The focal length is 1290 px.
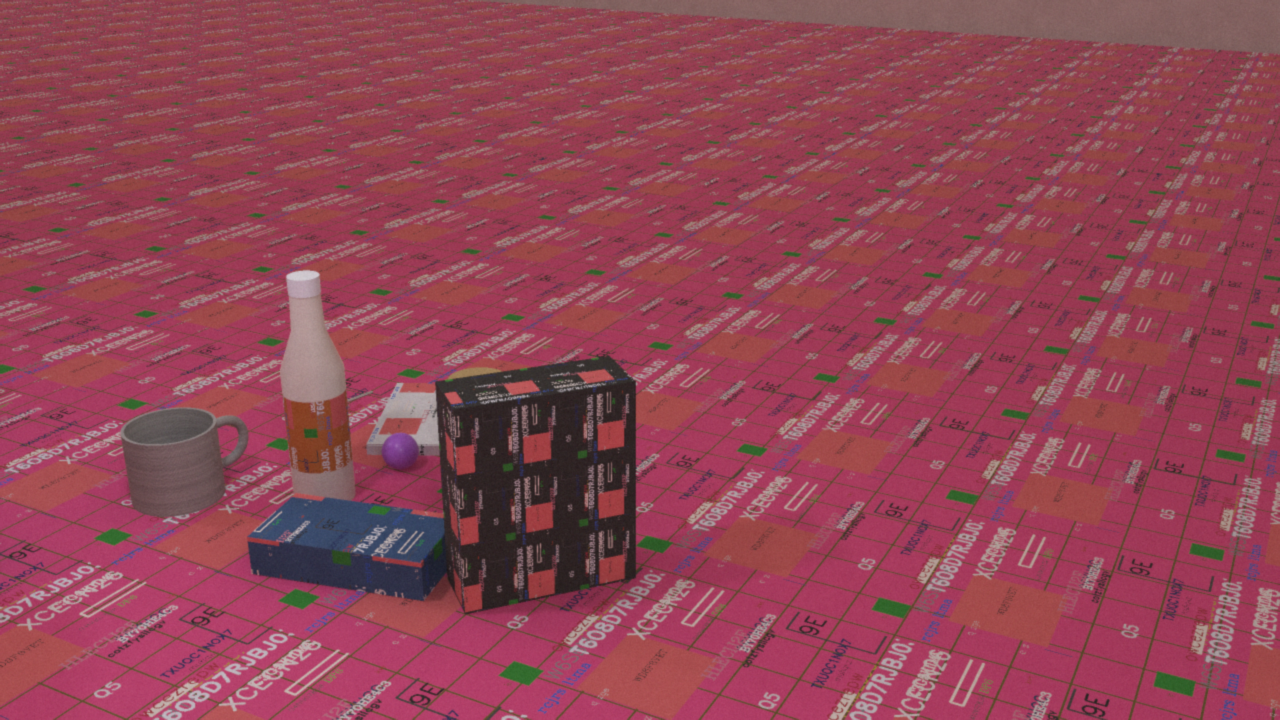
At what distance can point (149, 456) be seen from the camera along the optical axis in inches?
48.27

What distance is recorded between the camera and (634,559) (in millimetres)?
1138

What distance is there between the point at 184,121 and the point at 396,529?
2164mm

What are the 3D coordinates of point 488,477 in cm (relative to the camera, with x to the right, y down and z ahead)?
(-12.4, 9.6, 105.4)

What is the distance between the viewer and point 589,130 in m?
2.92

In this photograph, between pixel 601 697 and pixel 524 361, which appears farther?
pixel 524 361

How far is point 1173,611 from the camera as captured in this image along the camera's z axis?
1098 millimetres

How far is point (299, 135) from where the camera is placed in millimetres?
2869

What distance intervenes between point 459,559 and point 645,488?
276 millimetres

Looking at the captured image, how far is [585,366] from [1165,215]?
1.53 meters

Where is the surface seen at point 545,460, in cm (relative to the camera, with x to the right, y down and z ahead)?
(-7.8, 8.3, 106.9)

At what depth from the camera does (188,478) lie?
1244 mm

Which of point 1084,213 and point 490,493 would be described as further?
point 1084,213

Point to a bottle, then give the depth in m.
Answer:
(315,398), 1.220 m

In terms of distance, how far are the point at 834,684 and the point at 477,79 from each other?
280.4cm

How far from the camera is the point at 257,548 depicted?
113.9 cm

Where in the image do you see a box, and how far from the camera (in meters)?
(538, 481), 1.073 meters

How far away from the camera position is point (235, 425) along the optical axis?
1312mm
